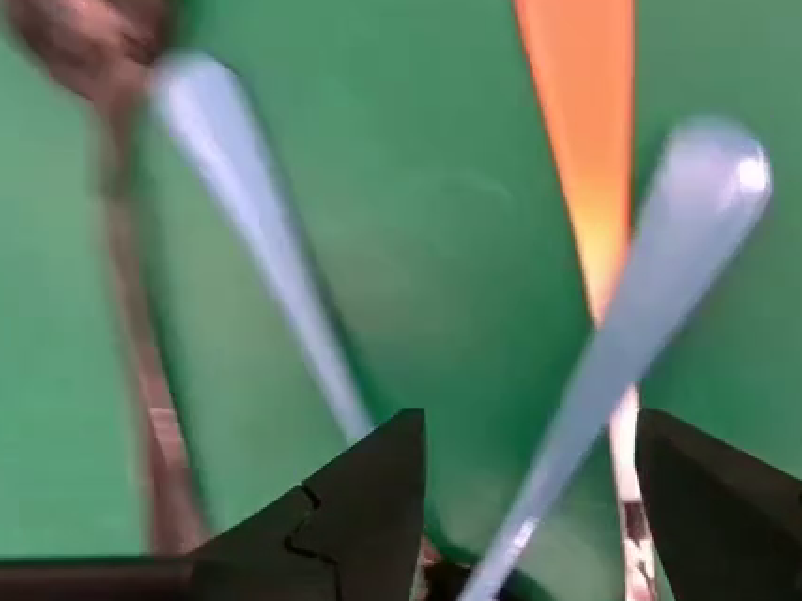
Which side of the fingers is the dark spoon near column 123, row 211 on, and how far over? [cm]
Left by 8.9 centimeters

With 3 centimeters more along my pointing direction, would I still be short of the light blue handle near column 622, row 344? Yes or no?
No

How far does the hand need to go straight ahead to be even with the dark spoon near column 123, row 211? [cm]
About 3.9 centimeters

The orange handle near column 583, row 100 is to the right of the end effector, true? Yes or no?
Yes

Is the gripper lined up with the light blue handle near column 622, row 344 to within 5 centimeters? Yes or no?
Yes

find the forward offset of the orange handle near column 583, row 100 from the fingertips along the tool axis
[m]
About 0.032 meters

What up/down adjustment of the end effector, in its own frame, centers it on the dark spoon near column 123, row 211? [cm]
Up by 3.4 centimeters

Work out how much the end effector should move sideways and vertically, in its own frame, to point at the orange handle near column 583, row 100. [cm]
Right by 1.1 centimeters, then up by 5.7 centimeters

